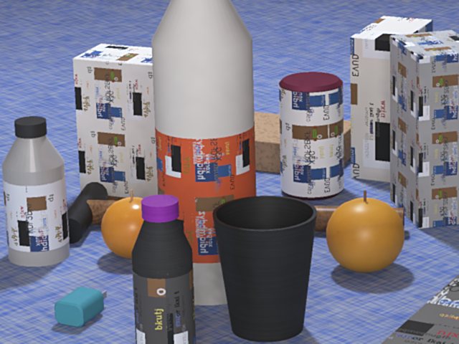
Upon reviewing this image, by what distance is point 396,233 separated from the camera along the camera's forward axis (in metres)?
1.625

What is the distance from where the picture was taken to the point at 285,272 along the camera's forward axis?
1482 millimetres

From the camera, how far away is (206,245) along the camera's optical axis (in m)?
1.569

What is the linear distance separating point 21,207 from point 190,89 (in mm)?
241

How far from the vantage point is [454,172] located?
174.5 centimetres

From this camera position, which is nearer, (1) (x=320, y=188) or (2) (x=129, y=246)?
(2) (x=129, y=246)

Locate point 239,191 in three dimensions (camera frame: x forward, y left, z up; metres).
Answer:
(1.565, -0.008, -0.017)

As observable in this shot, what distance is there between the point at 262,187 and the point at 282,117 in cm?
9.3

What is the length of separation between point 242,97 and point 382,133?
0.368m

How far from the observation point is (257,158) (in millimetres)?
1937

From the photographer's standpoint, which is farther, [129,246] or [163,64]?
[129,246]

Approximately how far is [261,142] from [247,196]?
0.360 meters

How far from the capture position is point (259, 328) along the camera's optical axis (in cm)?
150.2

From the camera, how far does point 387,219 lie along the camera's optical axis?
5.325ft

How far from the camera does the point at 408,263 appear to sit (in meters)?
1.670

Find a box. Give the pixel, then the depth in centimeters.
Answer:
(425, 127), 172.4 centimeters

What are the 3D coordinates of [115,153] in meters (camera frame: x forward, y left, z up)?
(1.832, 0.117, 0.019)
